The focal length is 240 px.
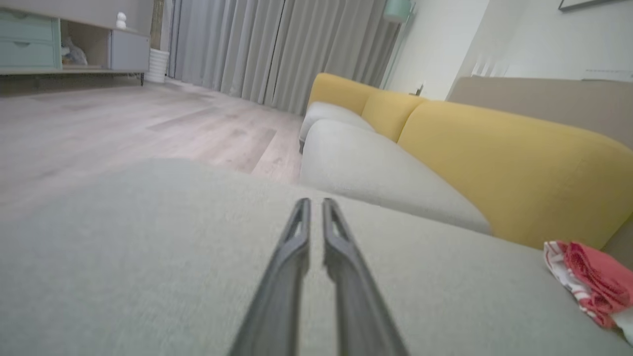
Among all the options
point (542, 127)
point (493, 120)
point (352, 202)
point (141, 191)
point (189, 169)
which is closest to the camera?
point (141, 191)

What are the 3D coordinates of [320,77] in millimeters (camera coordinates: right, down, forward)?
(57, -1358, 2950)

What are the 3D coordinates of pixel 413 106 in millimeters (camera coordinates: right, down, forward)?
(672, -567, 1658)

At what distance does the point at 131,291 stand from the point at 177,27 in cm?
411.8

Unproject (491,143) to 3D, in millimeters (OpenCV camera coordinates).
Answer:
(653, -168, 879)

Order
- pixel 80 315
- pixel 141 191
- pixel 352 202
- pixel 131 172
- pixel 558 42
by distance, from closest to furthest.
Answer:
1. pixel 80 315
2. pixel 141 191
3. pixel 131 172
4. pixel 352 202
5. pixel 558 42

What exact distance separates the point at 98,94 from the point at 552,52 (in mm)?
3094

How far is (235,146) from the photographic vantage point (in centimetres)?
165.2

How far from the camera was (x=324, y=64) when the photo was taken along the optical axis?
3.447 m

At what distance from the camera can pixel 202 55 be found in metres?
3.328

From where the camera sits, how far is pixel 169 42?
3222mm

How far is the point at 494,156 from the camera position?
0.846m

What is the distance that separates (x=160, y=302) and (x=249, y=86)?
3787 mm

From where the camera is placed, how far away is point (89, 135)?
1.186 m

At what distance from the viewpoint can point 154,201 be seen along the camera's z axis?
0.991ft

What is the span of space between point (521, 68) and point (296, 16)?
2.802 metres

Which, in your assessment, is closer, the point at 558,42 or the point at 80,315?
the point at 80,315

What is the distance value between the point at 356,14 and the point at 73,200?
3.873 metres

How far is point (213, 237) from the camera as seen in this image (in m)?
0.268

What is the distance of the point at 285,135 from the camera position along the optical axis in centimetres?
232.1

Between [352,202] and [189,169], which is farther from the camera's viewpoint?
[352,202]

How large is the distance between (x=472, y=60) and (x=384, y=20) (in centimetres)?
213.0

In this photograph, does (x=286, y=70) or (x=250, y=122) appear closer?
(x=250, y=122)
